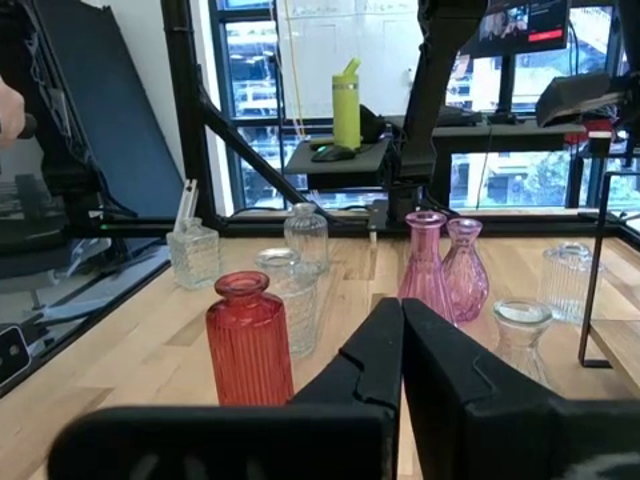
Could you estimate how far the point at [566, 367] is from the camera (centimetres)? 37.7 cm
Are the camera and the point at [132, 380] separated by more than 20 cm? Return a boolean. true
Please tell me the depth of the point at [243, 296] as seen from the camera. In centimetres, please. 28.0 cm
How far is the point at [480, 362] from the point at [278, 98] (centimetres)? 355.2 cm
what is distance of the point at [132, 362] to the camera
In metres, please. 0.449 m
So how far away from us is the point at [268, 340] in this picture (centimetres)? 28.5 cm
